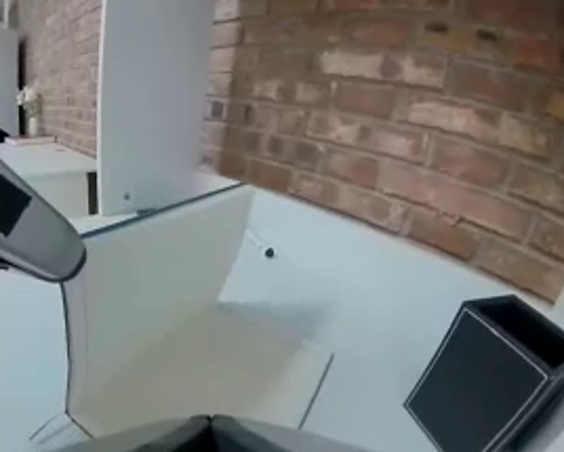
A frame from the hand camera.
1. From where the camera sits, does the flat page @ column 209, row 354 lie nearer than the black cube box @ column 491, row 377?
no
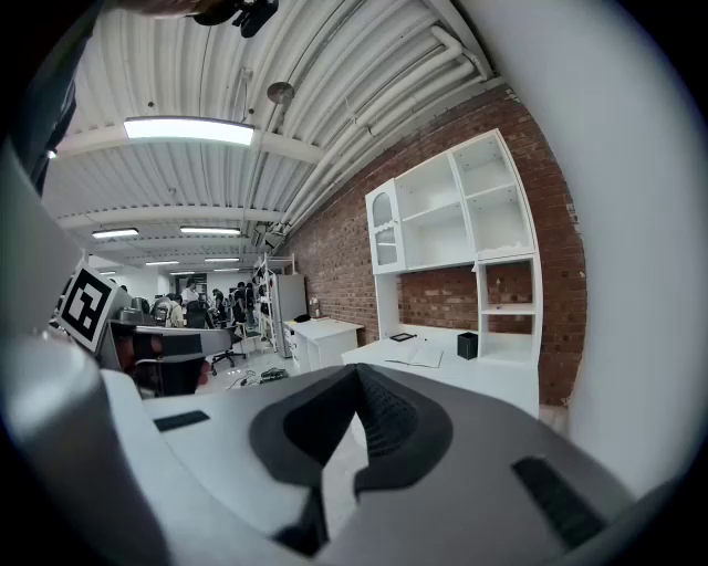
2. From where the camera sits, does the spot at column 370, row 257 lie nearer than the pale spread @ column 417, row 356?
no
